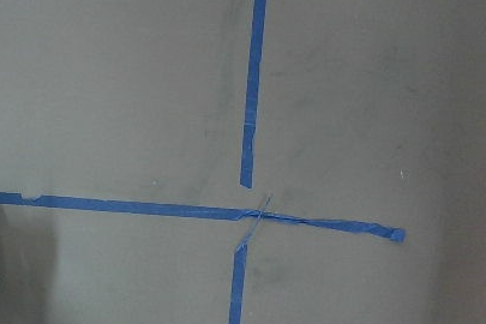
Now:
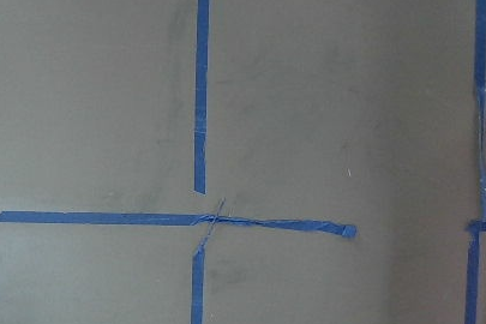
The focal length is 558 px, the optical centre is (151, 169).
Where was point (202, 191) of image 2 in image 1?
[248, 185]
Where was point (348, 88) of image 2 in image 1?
[406, 86]
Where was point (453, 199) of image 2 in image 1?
out of view
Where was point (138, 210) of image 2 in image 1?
[181, 202]
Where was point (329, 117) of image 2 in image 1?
[384, 115]
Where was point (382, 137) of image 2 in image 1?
[438, 139]
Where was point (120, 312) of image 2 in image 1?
[157, 305]
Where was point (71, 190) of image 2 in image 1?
[113, 177]
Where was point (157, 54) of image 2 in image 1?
[210, 41]
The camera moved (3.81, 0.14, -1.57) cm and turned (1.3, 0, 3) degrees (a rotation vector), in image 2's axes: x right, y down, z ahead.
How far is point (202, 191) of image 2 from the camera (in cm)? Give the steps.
Match in image 1: (248, 185)
Lens distortion: small
With the camera's turn undone = (248, 185) rotated by (-1.3, 0, -3) degrees = (249, 193)
Shift in x = 249 - 202 = 47 px
Pixels from centre = 249 - 151 = 98 px
Depth = (focal length * move right - pixels from centre * move ahead) / shift = (558 * 3.81 - 98 * (-1.57)) / 47 = (2125.98 - (-153.86)) / 47 = 2279.84 / 47 = 48.5 cm
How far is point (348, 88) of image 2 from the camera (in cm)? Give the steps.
Match in image 1: (406, 86)
Lens distortion: small
With the camera's turn undone = (406, 86) rotated by (-1.3, 0, -3) degrees = (401, 86)
Shift in x = 401 - 348 = 53 px
Pixels from centre = 401 - 151 = 250 px
Depth = (focal length * move right - pixels from centre * move ahead) / shift = (558 * 3.81 - 250 * (-1.57)) / 53 = (2125.98 - (-392.5)) / 53 = 2518.48 / 53 = 47.5 cm
